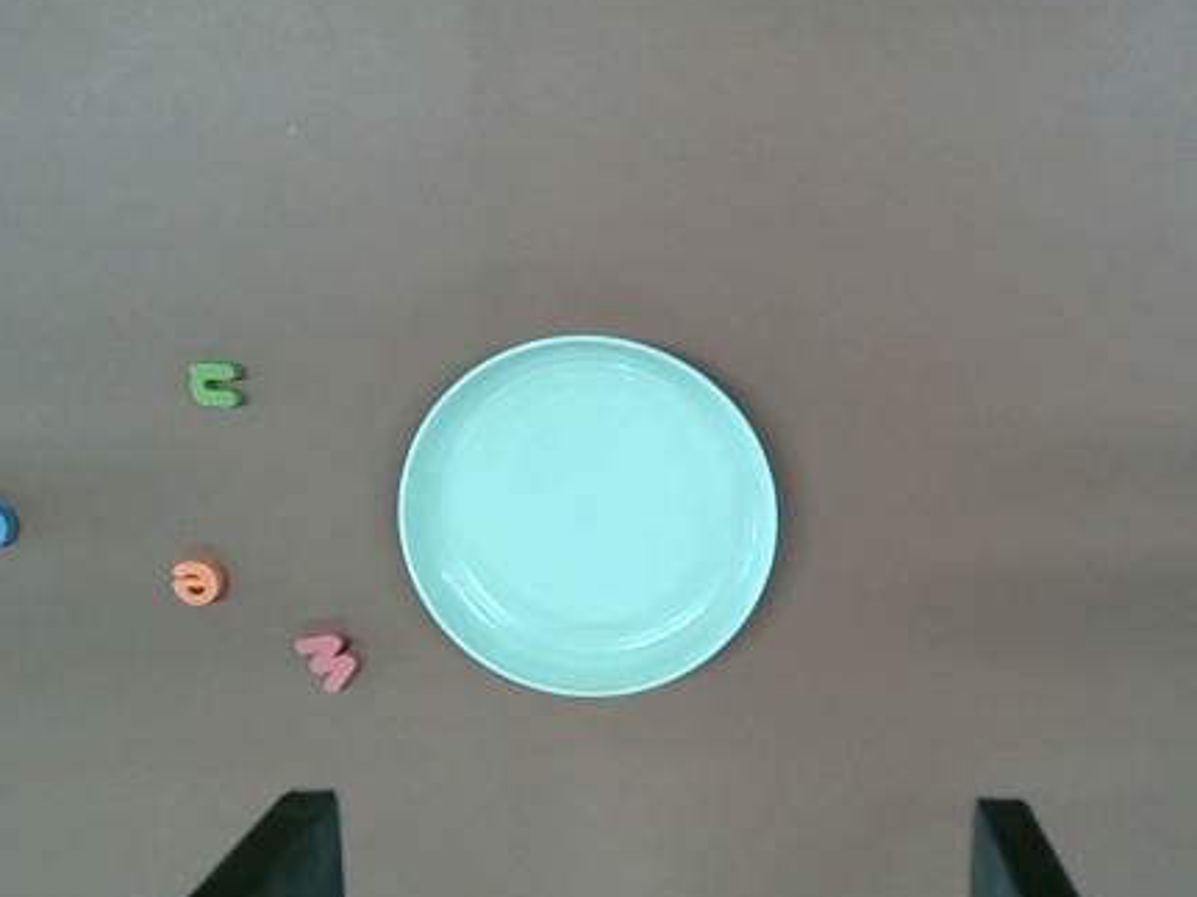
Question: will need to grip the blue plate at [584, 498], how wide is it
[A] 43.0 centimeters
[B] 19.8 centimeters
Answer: B

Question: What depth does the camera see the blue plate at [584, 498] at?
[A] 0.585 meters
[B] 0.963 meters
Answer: A

